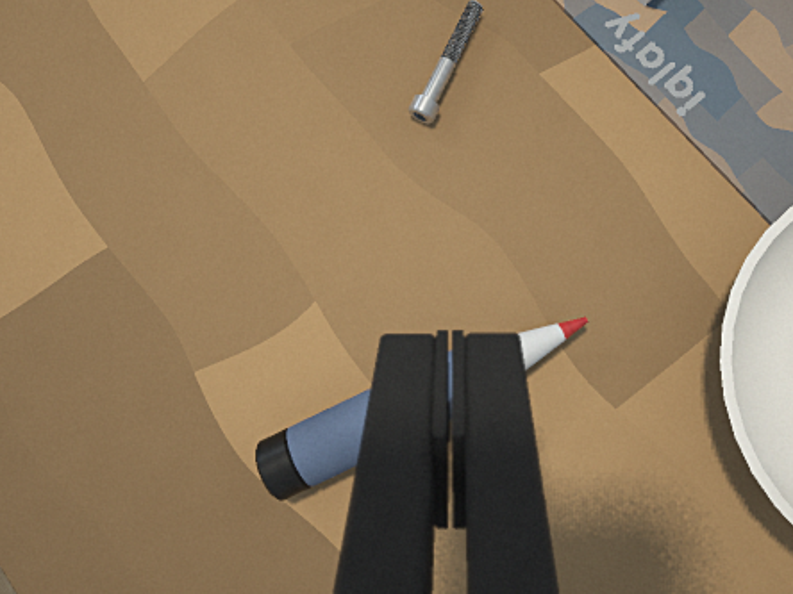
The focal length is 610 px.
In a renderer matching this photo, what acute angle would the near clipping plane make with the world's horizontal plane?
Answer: 10 degrees
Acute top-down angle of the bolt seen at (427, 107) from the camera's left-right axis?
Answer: 64 degrees
